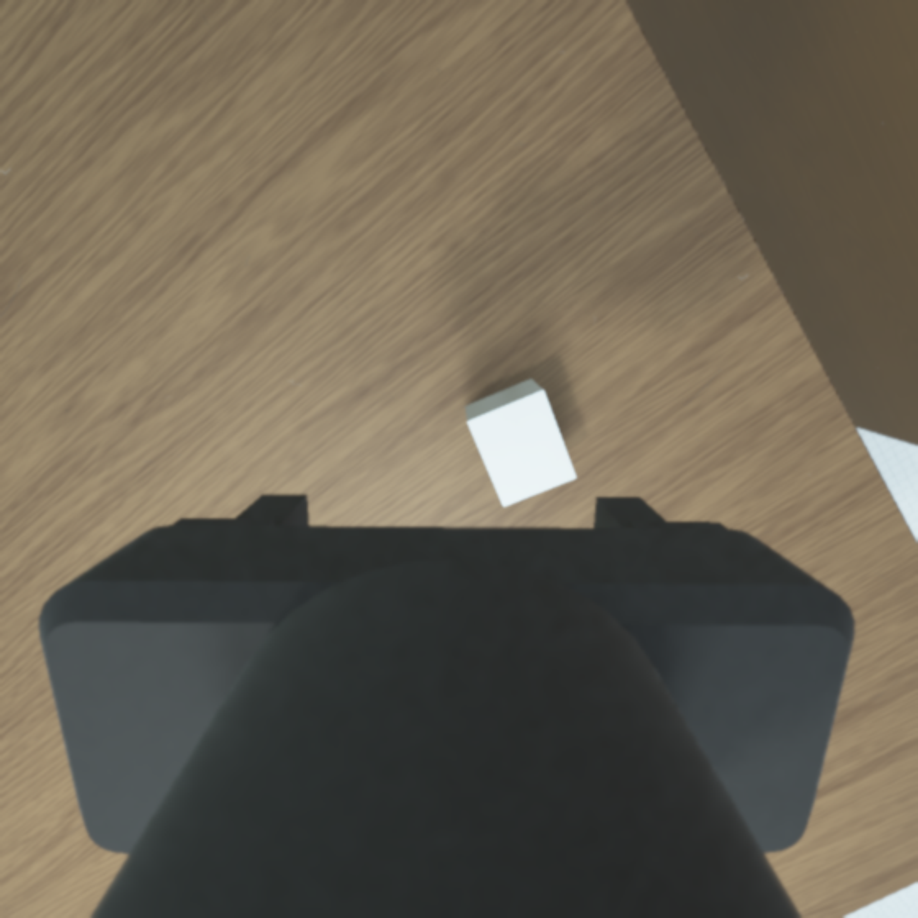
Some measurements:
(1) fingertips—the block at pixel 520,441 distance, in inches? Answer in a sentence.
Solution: Distance from the claw tips to the block at pixel 520,441 is estimated at 5.2 inches.
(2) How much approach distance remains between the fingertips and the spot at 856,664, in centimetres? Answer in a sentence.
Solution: The approach-axis offset between the TCP and the spot at 856,664 is 17.9 centimetres.
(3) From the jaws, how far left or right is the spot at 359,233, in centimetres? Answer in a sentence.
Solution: The sideways correction needed to align the end effector with the spot at 359,233 is 5.3 centimetres to the left.
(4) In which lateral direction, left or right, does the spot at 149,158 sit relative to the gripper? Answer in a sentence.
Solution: To bring the tool in line with the spot at 149,158, nudge it left.
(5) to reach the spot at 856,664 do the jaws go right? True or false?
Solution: True.
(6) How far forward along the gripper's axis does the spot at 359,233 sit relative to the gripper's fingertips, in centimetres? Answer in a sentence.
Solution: Projected onto the approach axis, the distance from the fingertips to the spot at 359,233 comes to 16.2 centimetres.
